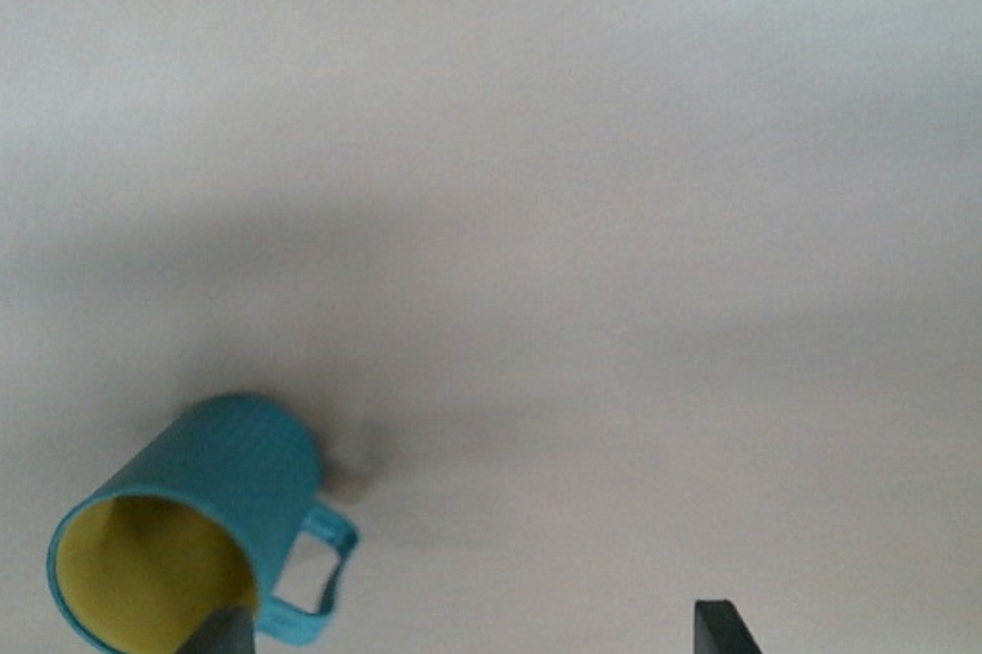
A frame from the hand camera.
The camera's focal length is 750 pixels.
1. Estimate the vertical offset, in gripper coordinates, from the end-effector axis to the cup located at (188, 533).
It's 3.7 centimeters down in the gripper's frame.
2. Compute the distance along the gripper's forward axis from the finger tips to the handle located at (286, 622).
About 13.4 centimeters.
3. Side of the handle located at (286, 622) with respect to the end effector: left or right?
Should be left.
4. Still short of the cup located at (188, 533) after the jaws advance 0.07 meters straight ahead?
yes
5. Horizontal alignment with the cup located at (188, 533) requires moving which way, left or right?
Left, that's it.
